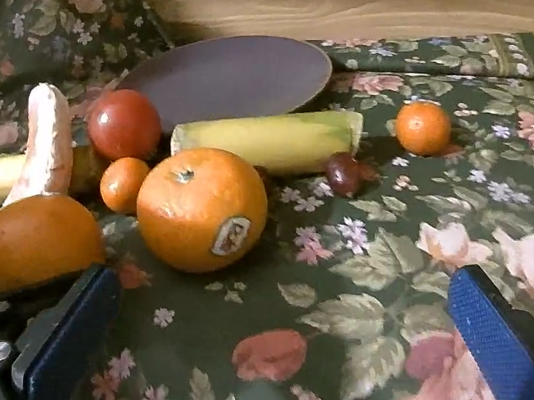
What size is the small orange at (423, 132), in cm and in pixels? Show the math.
Real size: about 3.3 cm
Edges: (423, 102), (423, 155)
Apparent size = 155 - 102 = 53 px
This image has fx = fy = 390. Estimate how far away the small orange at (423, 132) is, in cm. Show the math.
Depth = focal length * real size / apparent size = 390 * 3.3 / 53 = 24.3 cm
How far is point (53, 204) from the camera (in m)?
0.149
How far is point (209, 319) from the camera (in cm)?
15.8
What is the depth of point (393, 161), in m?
0.237
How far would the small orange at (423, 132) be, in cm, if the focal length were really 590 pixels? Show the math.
Depth = focal length * real size / apparent size = 590 * 3.3 / 53 = 36.7 cm
